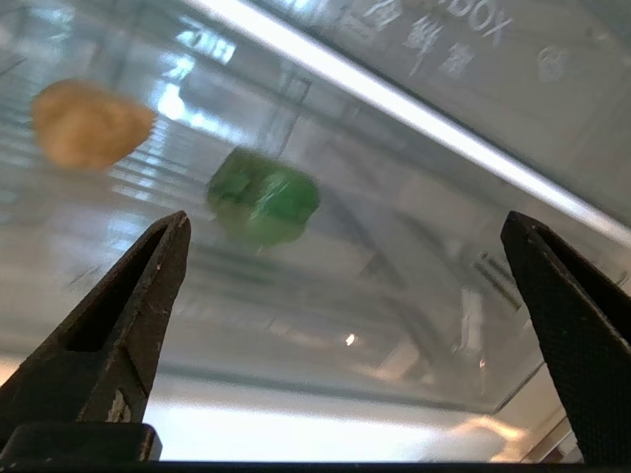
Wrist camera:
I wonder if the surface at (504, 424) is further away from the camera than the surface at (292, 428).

yes

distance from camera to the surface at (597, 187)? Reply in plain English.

Looks like 9.2 inches.

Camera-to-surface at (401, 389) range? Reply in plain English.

Close to 10.5 inches.

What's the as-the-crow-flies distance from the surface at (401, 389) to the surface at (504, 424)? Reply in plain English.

4.2 inches

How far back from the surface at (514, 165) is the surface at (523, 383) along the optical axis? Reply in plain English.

By about 3.9 inches.

